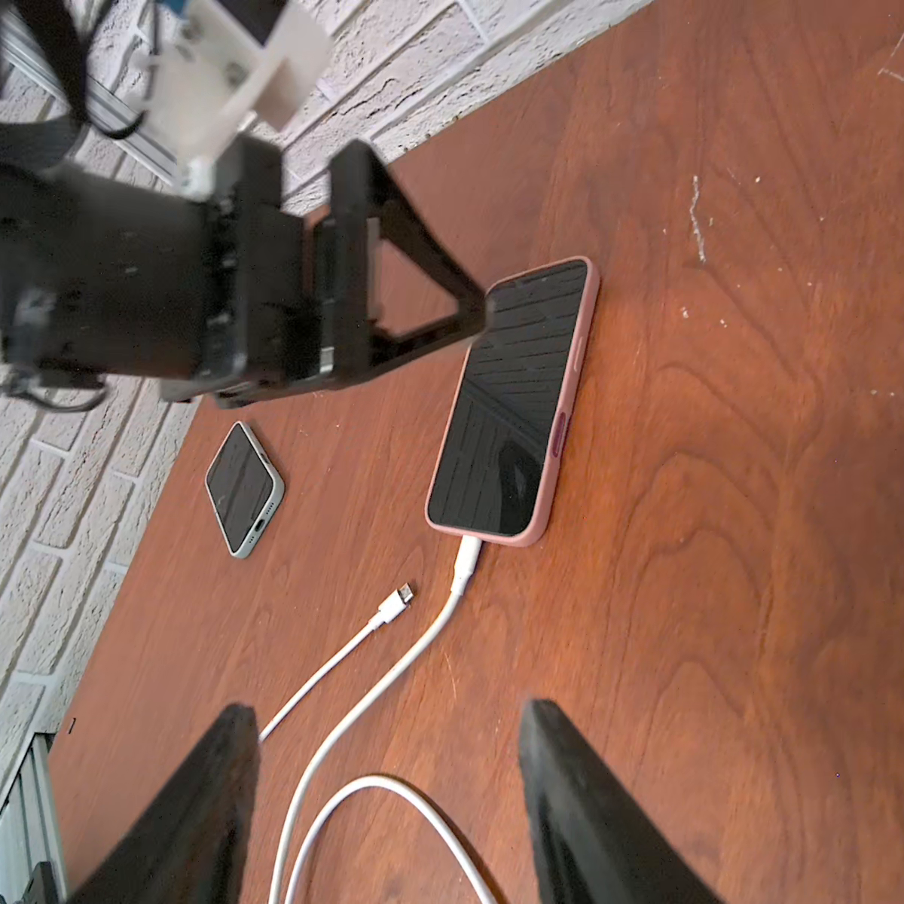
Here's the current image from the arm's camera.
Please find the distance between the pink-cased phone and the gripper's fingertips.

About 6.1 inches straight-line.

